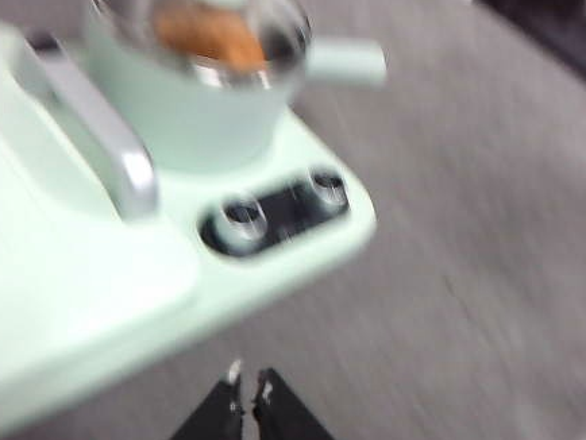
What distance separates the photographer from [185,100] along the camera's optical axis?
15.34 inches

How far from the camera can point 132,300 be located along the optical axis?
317mm

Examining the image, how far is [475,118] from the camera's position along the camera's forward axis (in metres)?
0.756

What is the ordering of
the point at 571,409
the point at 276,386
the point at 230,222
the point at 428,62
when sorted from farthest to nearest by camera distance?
the point at 428,62 > the point at 571,409 > the point at 230,222 > the point at 276,386

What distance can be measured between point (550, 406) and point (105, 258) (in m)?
0.361

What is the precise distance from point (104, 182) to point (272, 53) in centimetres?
16.6

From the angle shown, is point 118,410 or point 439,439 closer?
point 118,410

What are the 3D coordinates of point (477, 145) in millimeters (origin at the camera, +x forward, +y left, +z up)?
(716, -207, 84)

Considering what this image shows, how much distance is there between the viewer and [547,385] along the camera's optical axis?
50.1 cm

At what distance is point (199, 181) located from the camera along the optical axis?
0.439 meters

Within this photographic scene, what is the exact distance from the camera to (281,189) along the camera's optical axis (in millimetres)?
460

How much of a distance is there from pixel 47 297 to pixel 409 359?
0.920 feet

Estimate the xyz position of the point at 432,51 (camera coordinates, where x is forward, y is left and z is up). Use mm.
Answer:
(837, -183, 222)

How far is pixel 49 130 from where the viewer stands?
377mm

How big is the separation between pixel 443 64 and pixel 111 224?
1.970ft

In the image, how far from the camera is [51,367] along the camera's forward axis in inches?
11.42

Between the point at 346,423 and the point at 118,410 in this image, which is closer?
the point at 118,410

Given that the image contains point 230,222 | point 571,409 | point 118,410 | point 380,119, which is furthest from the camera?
point 380,119

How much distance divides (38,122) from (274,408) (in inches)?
13.08

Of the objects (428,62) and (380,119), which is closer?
(380,119)

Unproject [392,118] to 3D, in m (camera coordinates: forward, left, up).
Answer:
(0.696, -0.109, 0.113)

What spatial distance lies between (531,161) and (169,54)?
19.68 inches

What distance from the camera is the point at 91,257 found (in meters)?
0.324
